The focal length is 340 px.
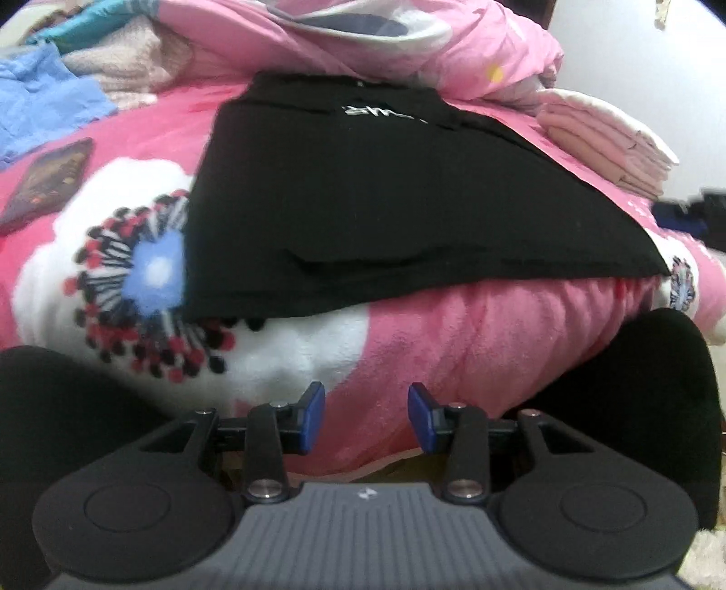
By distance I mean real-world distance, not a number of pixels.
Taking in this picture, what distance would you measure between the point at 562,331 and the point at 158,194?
0.304 metres

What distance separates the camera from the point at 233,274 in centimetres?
15.7

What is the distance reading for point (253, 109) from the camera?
332 millimetres

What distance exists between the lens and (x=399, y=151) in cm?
28.5

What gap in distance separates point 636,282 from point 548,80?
3.130ft

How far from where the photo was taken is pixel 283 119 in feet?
1.036

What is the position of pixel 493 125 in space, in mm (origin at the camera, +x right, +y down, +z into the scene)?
(196, -278, 434)

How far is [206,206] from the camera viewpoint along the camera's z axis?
0.178 metres

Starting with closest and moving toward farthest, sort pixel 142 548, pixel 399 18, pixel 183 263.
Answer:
pixel 142 548 < pixel 183 263 < pixel 399 18

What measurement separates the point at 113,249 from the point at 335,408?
15.6cm

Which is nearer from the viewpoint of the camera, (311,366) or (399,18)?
(311,366)

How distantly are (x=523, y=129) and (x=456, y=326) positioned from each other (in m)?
0.652

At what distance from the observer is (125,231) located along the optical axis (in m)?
0.157

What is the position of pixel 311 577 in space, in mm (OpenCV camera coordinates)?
(-8, 39, 37)

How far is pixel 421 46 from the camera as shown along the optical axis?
1.559 ft

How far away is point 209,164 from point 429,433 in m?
0.227

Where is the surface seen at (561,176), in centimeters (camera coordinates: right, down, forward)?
(24.6, -16.5, 34.8)

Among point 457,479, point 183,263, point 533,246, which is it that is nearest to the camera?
point 457,479

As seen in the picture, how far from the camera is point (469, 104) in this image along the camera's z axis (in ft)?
2.089

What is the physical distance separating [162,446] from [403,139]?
13.24 inches

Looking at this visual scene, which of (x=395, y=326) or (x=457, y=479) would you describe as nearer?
(x=457, y=479)

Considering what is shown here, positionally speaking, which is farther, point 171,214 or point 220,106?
point 220,106

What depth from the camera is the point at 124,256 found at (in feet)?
0.492
